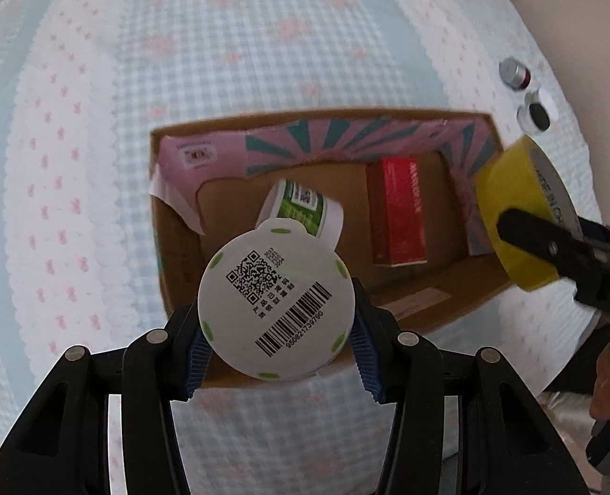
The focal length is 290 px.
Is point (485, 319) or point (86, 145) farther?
point (485, 319)

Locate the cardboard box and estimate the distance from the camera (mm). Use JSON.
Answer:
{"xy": [185, 280], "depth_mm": 209}

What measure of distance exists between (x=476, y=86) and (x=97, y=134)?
568mm

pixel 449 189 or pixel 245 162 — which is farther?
pixel 449 189

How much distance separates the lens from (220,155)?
0.738 feet

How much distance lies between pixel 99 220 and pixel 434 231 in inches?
15.17

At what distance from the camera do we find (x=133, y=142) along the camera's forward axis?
0.26 m

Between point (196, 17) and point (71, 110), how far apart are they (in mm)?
211

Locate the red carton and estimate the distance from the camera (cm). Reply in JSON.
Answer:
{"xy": [397, 214], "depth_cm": 28.0}

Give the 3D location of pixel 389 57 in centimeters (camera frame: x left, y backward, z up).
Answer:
(-12.7, -33.7, 26.7)

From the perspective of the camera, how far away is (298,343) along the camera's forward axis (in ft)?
0.27

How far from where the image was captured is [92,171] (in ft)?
0.83

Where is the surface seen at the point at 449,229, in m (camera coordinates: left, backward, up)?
(-0.183, -0.334, 0.018)

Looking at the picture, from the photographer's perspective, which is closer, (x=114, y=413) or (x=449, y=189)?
(x=114, y=413)

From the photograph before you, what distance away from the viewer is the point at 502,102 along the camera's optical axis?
38.7 centimetres

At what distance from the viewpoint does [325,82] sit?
0.32 metres

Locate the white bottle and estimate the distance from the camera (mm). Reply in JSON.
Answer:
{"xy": [276, 308], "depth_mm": 85}

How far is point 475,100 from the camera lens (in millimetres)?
369

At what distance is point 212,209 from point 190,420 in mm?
234

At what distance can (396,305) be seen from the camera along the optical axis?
258 mm
